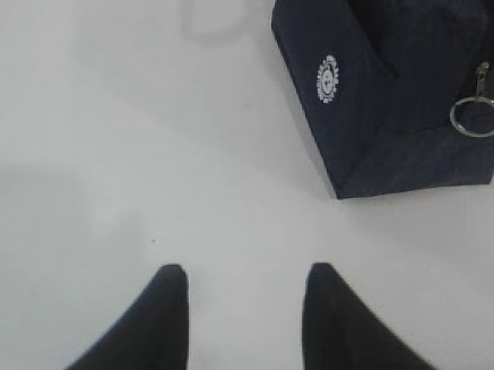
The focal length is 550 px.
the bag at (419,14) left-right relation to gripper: right
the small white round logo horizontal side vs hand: right
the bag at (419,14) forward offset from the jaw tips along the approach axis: 193 millimetres
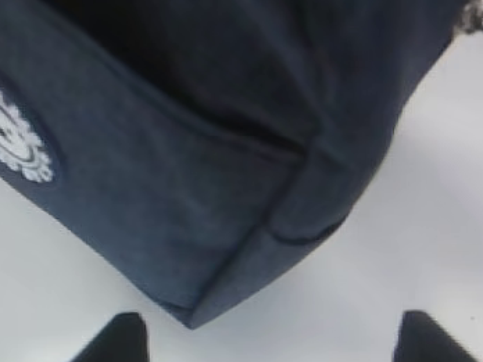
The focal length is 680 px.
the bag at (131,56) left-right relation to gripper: left
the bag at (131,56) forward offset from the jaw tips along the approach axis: 17 millimetres
